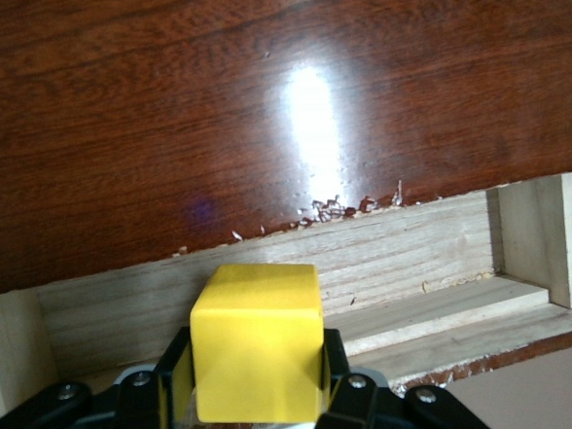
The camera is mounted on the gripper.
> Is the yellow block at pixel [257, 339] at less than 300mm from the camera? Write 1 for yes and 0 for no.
1
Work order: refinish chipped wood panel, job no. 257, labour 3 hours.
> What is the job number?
The job number is 257.
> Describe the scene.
A black gripper holds a yellow block over an open compartment made of pale wood. Above it is a glossy reddish-brown wooden surface with a bright light reflection and a chipped edge.
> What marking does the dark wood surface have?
It has dark, streaky wood grain running across its reddish-brown surface.
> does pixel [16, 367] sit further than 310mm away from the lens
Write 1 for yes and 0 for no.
0
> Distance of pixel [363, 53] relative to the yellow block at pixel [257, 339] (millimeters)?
120
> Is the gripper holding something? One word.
Yes
